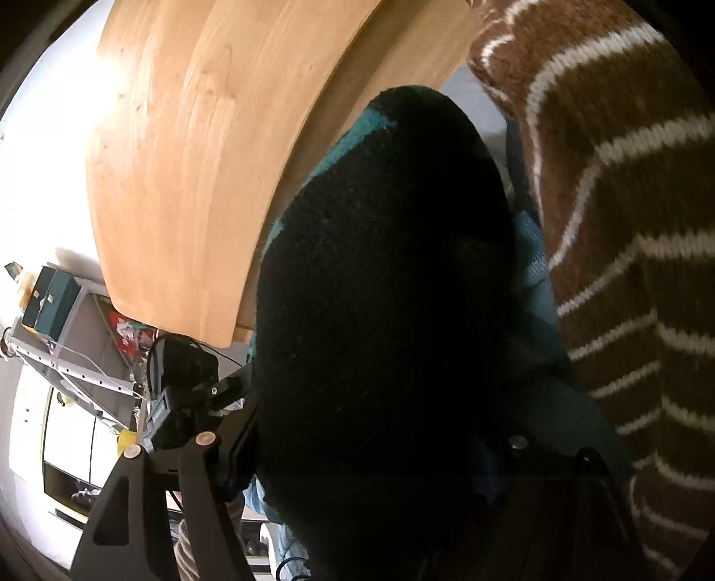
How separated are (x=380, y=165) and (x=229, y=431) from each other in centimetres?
9.2

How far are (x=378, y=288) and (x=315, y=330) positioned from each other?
1.9 cm

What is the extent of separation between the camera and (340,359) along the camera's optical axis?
2.68 inches

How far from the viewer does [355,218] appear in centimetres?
7.1

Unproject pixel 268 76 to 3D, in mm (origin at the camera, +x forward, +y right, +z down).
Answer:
(184, -86, -219)

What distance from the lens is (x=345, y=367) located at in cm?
6.8

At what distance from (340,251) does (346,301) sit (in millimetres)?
13

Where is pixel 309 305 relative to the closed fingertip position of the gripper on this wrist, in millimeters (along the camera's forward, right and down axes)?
(-58, -14, -37)

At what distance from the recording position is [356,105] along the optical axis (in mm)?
226

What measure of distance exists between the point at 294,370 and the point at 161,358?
6.39 inches

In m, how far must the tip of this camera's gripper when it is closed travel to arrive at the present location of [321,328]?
0.07

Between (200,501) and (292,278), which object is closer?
(200,501)

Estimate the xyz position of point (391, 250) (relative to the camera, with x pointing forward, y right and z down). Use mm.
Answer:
(68, 8, -14)

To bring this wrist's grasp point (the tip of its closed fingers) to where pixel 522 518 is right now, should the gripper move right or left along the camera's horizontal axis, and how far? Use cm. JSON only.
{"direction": "right", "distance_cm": 4.0}

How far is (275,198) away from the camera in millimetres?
306

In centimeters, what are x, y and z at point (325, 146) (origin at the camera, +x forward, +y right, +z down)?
(26.1, -3.7, -17.2)

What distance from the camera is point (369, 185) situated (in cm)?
7.0

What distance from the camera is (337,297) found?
0.07 meters

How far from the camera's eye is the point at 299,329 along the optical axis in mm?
71

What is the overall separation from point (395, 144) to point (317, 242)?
0.122 feet

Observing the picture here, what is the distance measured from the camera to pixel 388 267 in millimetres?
68

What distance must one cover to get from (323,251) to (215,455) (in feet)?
0.22
